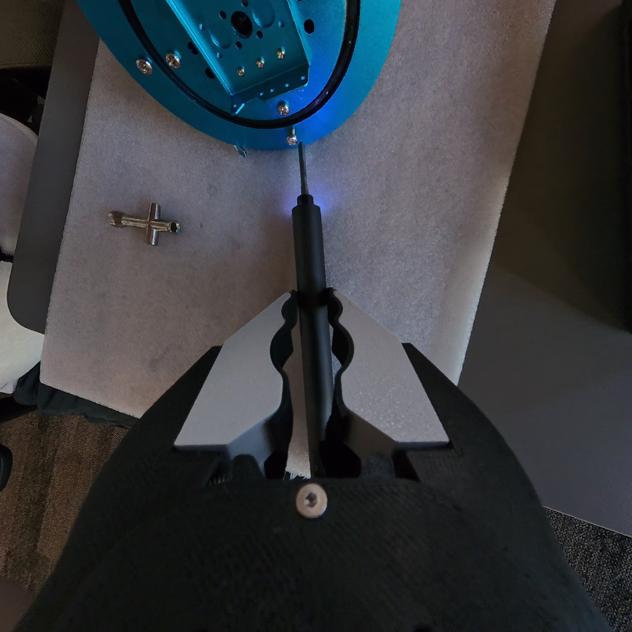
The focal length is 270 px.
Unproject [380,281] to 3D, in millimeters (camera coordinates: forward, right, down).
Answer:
(152, 37, -20)

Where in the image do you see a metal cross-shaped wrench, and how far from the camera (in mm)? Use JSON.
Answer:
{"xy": [147, 224], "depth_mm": 171}

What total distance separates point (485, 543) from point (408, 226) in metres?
0.14

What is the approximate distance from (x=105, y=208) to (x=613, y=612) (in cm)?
139.6

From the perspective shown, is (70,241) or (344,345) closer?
(344,345)

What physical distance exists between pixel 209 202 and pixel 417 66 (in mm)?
144

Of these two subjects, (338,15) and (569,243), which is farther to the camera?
(569,243)

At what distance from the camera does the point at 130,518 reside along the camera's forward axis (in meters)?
0.05

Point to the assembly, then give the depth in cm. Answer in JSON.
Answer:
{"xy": [342, 85], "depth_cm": 12.7}

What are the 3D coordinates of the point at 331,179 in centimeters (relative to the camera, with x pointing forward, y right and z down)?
(15.7, 0.9, -8.1)

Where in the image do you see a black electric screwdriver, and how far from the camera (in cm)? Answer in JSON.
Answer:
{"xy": [307, 253], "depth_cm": 14.3}

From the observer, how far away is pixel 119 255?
184 millimetres

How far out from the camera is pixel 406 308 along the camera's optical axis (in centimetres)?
14.9

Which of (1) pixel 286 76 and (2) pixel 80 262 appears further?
(2) pixel 80 262

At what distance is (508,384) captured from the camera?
143 millimetres

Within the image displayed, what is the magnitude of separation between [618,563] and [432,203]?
1.19m

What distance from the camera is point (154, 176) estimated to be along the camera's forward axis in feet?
0.59

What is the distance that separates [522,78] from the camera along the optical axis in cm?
13.9

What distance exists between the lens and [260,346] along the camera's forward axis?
3.71 inches

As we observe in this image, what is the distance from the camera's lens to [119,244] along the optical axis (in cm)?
18.4
